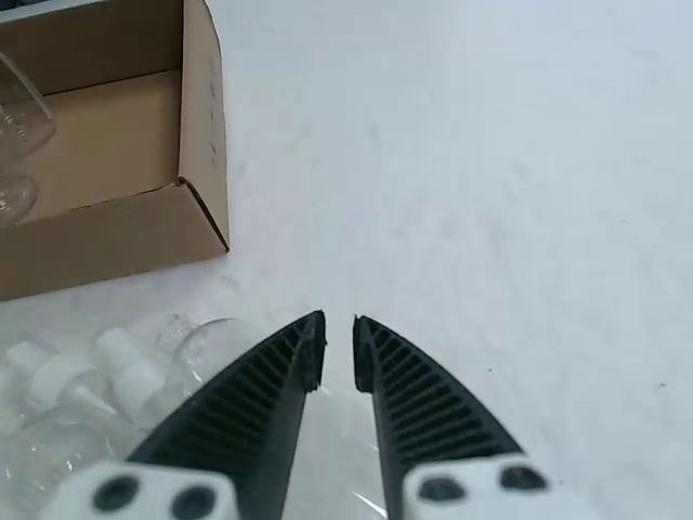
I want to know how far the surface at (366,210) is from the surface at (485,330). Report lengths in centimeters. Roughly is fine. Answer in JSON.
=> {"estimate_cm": 8}
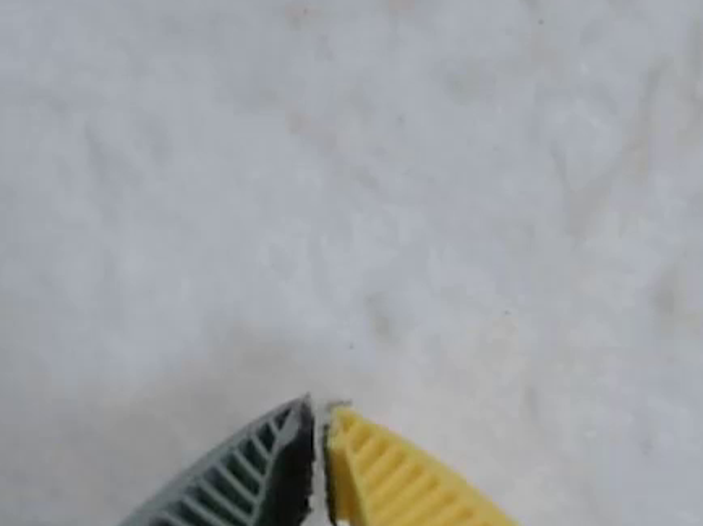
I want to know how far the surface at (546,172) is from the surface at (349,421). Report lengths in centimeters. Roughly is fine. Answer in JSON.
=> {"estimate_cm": 7}
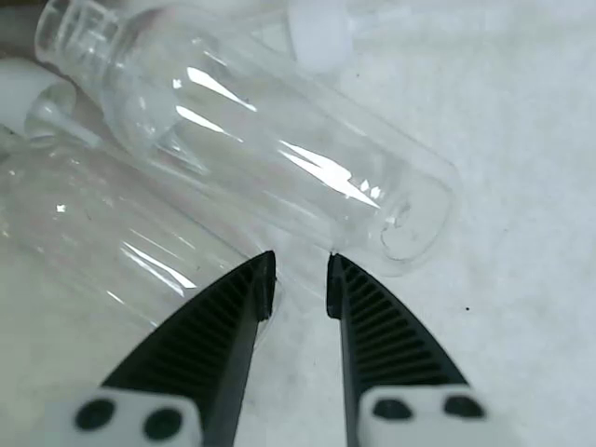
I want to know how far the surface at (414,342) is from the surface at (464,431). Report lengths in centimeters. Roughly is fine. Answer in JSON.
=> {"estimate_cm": 3}
